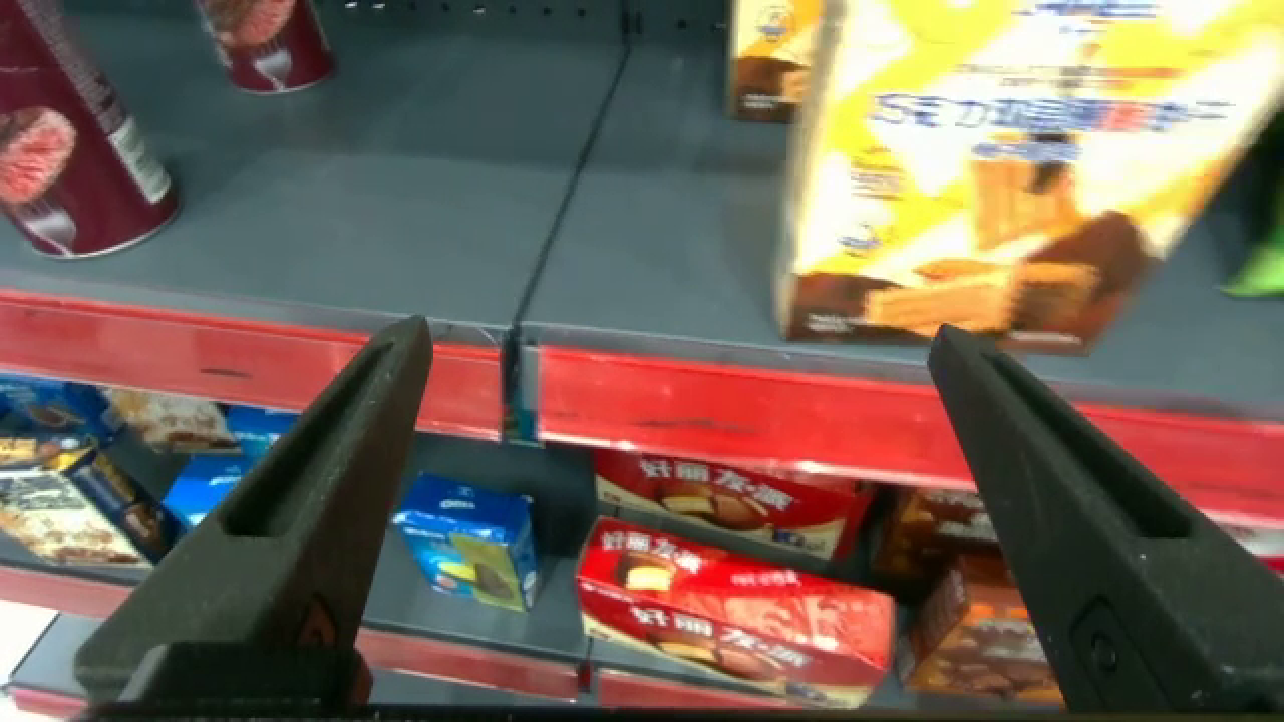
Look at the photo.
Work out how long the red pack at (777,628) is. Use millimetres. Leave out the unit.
241
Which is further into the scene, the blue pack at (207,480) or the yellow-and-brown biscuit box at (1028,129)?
blue pack
